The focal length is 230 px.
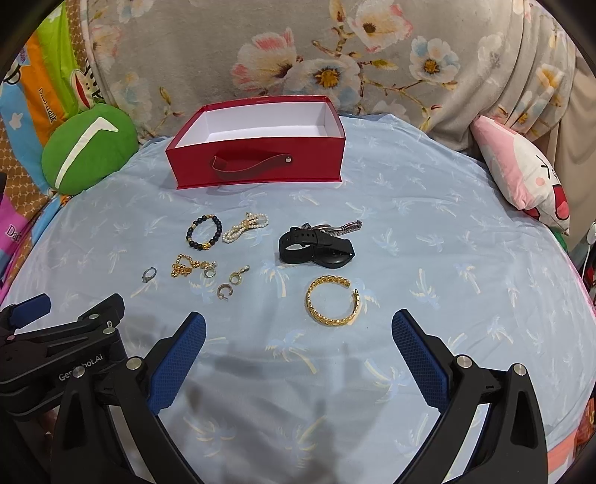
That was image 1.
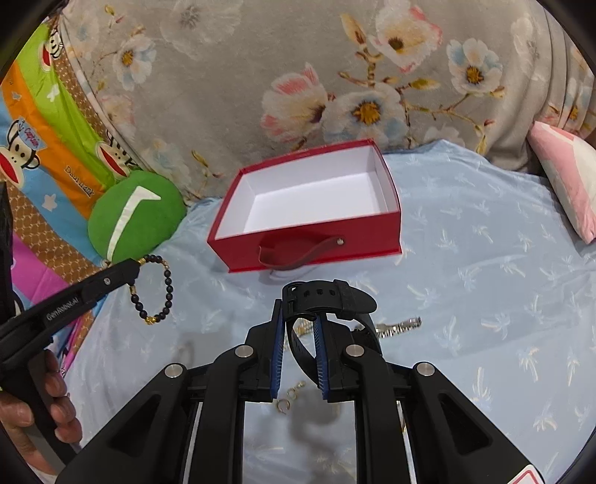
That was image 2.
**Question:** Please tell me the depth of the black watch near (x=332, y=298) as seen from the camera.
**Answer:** 11.2 centimeters.

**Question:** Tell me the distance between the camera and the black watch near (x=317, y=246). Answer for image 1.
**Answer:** It's 26.0 centimeters away.

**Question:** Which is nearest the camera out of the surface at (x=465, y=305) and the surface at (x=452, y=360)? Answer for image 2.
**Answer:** I'd say the surface at (x=452, y=360).

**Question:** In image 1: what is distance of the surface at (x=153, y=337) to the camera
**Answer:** Roughly 20.4 centimeters from the viewpoint.

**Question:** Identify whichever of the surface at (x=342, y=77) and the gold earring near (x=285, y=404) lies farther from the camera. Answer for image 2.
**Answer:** The surface at (x=342, y=77) lies farther out.

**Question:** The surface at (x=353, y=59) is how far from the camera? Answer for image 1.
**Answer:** It's about 44.3 centimeters away.

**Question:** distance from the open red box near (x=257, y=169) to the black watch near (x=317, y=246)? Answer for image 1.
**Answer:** Straight line: 19.1 centimeters.

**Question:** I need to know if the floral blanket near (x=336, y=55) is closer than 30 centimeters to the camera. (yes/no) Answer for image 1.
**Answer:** No

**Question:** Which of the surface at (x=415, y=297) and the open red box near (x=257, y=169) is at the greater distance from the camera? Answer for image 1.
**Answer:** The open red box near (x=257, y=169), it's more distant.

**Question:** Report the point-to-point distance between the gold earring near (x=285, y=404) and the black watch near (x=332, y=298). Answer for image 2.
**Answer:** They're about 20.6 centimeters apart.

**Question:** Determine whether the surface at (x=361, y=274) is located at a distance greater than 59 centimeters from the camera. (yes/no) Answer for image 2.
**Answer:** No

